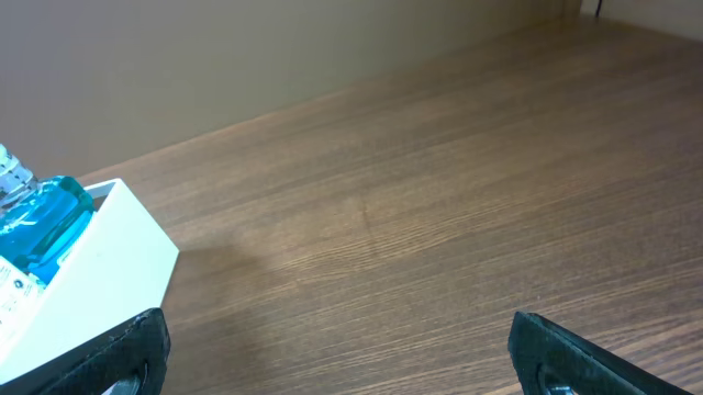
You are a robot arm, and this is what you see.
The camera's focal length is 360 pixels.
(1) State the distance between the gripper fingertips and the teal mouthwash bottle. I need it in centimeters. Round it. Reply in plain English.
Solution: The teal mouthwash bottle sits 27 cm from the gripper's fingertips.
